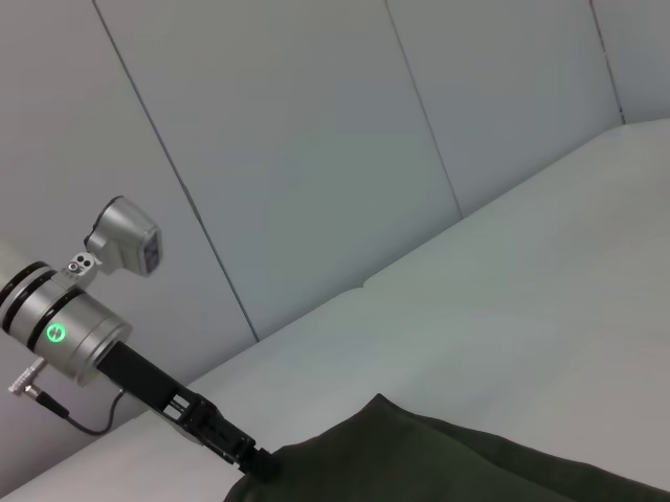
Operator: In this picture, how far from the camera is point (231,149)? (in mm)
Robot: The depth is 839 millimetres.
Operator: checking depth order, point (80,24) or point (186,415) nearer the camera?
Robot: Point (186,415) is the nearer one.
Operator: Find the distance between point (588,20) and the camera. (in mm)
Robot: About 1099 millimetres.
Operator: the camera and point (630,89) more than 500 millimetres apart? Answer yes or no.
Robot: Yes
